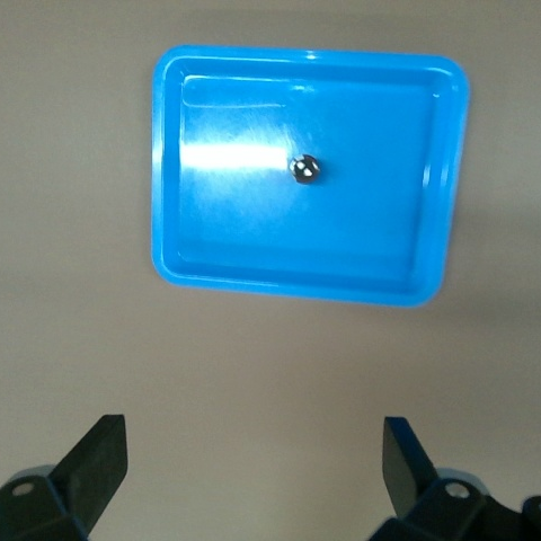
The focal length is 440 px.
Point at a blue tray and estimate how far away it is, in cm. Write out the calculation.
Position in the image: (354, 230)
Edge pixels: (154, 159), (456, 184)
Apparent span = sqrt((456 - 154)^2 + (184 - 159)^2) = 303 px
Actual span: about 33.1 cm
Distance = focal length * actual span / apparent span = 440 * 33.1 / 303 = 48.1 cm
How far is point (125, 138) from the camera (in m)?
0.513
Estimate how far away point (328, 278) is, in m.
0.519
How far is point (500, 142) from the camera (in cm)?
47.6
